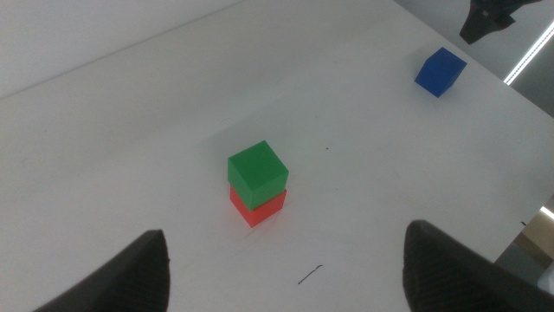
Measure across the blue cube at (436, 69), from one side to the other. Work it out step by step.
Real span ≈ 5.6 cm
Edges: (425, 62), (453, 81)
Span in the image = √((453 − 425)² + (81 − 62)²) = 34 px
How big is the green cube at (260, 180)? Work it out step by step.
Real span ≈ 6.6 cm
Edges: (241, 152), (272, 197)
Span in the image = √((272 − 241)² + (197 − 152)²) = 55 px
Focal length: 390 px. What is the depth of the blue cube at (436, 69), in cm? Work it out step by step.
Depth = focal length × real span / span in the image = 390 × 5.6 / 34 = 64.2 cm
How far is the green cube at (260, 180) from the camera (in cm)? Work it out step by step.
Depth = focal length × real span / span in the image = 390 × 6.6 / 55 = 46.8 cm
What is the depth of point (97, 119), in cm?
59.2
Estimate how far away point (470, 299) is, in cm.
8.3
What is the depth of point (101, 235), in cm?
49.0
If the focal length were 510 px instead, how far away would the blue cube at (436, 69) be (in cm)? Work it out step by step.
Depth = focal length × real span / span in the image = 510 × 5.6 / 34 = 84.0 cm
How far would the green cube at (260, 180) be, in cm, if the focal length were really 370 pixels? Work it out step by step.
Depth = focal length × real span / span in the image = 370 × 6.6 / 55 = 44.4 cm
